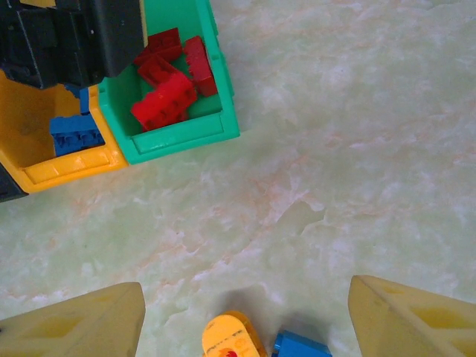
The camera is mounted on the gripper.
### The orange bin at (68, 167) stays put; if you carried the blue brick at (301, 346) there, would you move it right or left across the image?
left

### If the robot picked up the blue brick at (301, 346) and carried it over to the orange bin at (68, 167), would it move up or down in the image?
up

